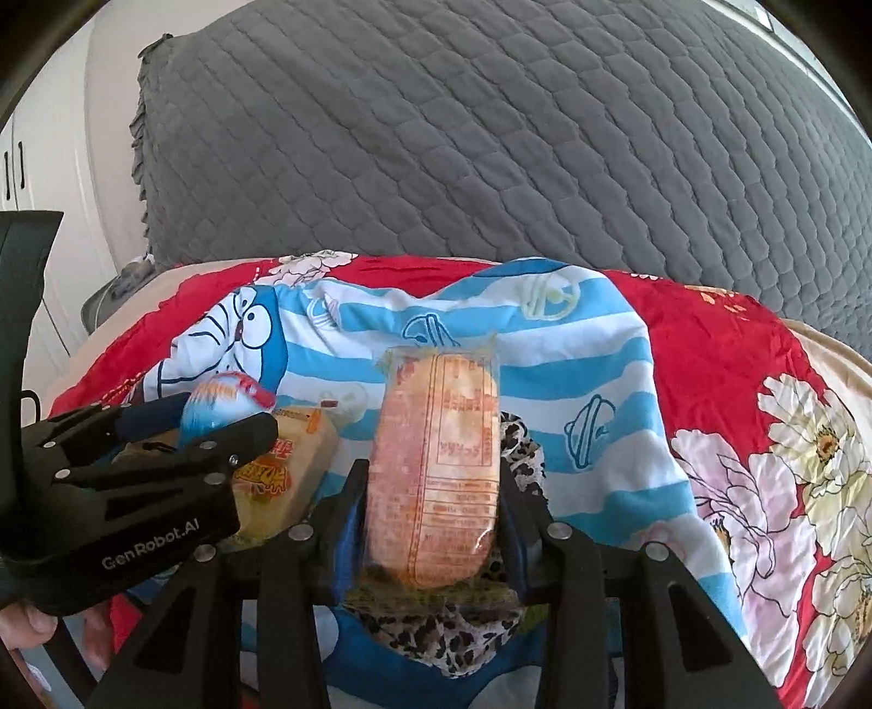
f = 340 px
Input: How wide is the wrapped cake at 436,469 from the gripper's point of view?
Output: 37 mm
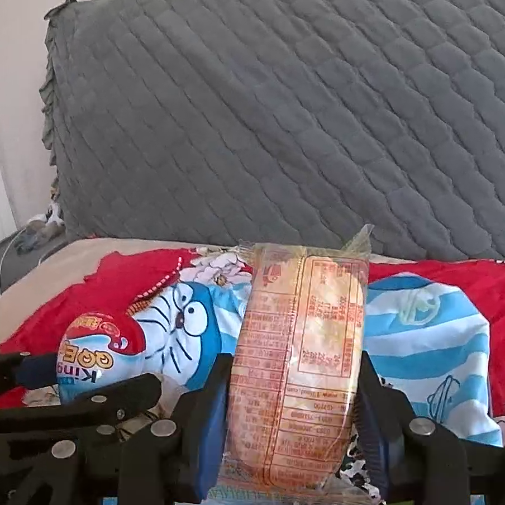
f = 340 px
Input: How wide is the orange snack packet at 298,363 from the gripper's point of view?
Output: 37 mm
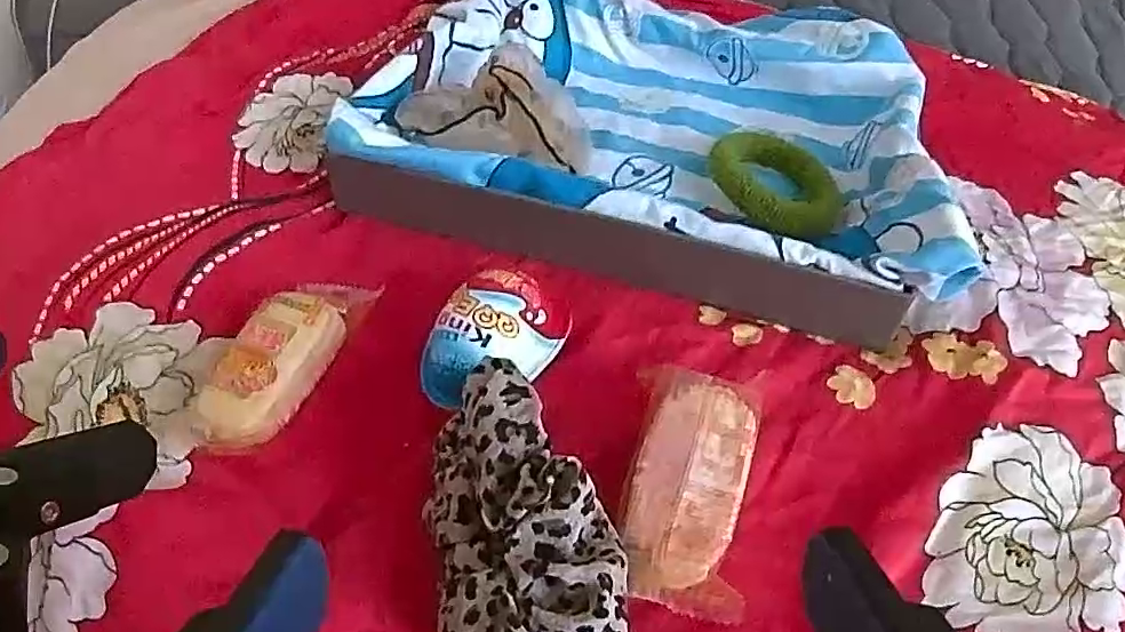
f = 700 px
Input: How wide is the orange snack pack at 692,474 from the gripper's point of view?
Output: 41 mm
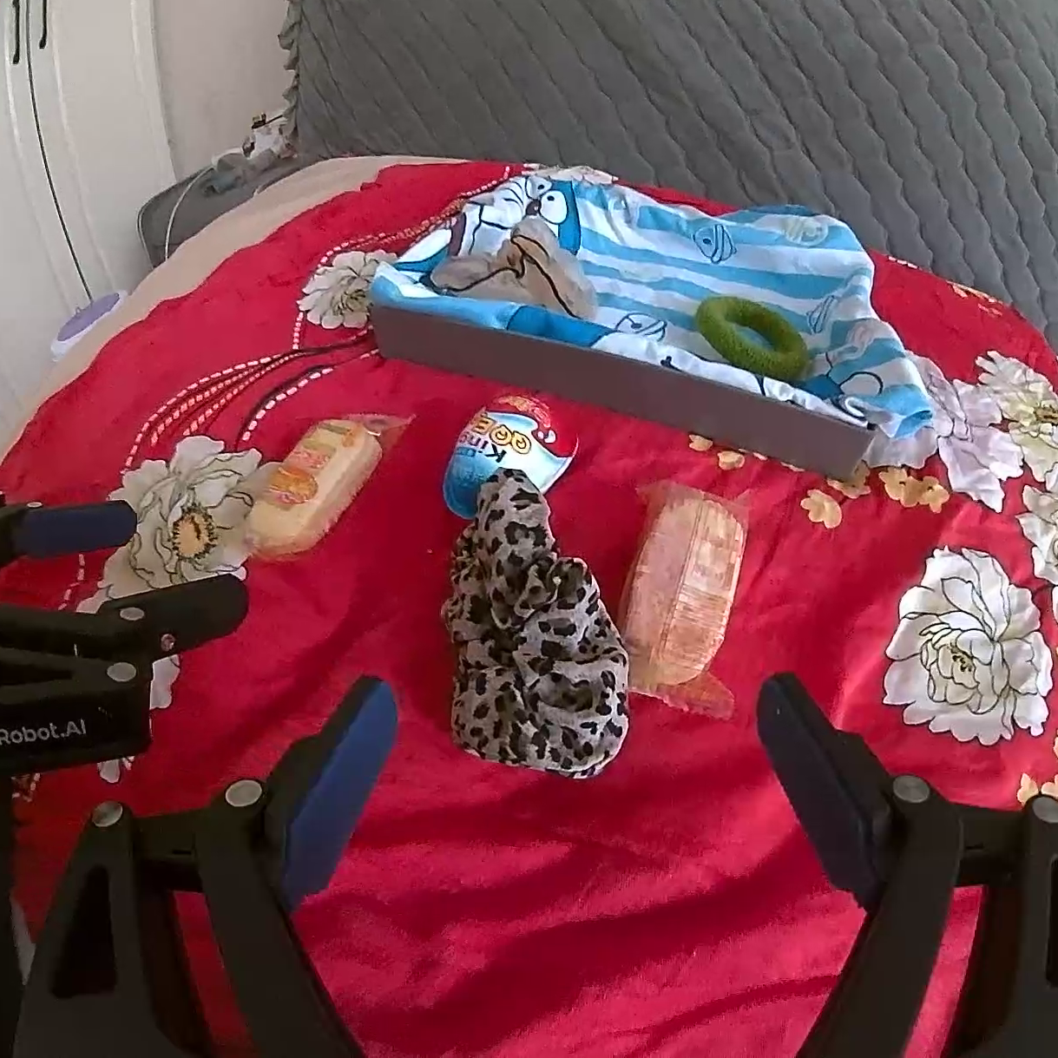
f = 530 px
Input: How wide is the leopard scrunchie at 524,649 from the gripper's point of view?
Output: 56 mm
